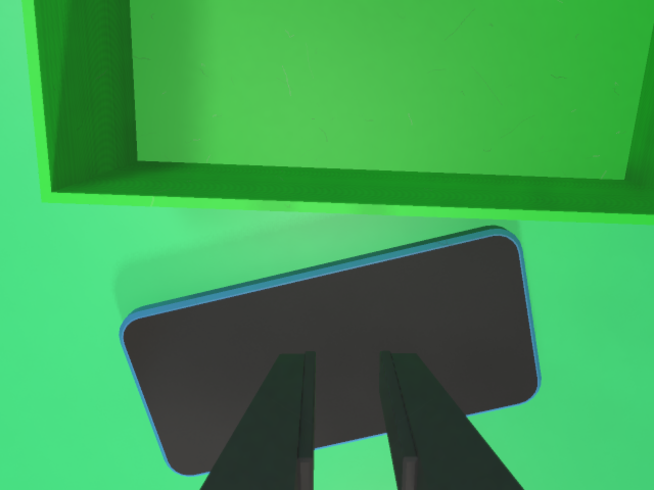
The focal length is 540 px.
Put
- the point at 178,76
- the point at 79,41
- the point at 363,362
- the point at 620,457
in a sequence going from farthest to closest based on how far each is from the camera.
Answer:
the point at 620,457 → the point at 363,362 → the point at 178,76 → the point at 79,41

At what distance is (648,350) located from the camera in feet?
0.66

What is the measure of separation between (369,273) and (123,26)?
0.11 m

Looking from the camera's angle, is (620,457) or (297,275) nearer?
(297,275)

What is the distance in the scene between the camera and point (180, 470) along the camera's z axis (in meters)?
0.20

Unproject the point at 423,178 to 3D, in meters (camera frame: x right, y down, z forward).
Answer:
(0.029, -0.020, 0.164)

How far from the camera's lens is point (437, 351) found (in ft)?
0.62

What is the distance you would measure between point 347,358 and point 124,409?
8.7 centimetres

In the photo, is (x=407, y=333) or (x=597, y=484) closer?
(x=407, y=333)

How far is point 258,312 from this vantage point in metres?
0.18

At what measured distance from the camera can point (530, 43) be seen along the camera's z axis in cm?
16.8

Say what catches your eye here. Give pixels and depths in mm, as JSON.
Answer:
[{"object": "phone", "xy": [347, 327], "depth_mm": 187}]

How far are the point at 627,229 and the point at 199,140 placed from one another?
0.15 metres

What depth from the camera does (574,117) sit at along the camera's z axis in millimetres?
175

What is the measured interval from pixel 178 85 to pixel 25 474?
16.0 cm

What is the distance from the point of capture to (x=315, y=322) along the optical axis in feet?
0.61

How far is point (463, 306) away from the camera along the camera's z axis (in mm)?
185

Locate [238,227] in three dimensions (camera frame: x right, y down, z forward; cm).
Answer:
(-3.0, -0.6, 18.5)
